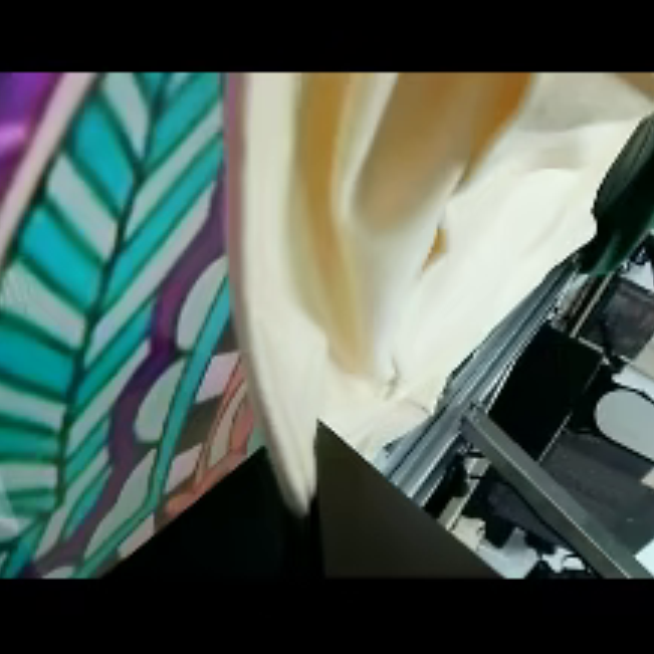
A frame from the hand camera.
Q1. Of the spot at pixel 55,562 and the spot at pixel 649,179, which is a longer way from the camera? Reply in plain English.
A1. My answer is the spot at pixel 649,179.

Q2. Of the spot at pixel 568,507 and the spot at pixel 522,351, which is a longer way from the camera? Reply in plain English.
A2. My answer is the spot at pixel 522,351.

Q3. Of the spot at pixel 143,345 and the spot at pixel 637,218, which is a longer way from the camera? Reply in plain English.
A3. My answer is the spot at pixel 637,218.

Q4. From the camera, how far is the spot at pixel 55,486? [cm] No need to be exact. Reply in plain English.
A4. 20cm.

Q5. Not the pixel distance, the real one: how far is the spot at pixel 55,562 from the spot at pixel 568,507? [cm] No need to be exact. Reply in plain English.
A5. Around 45cm, point to point.

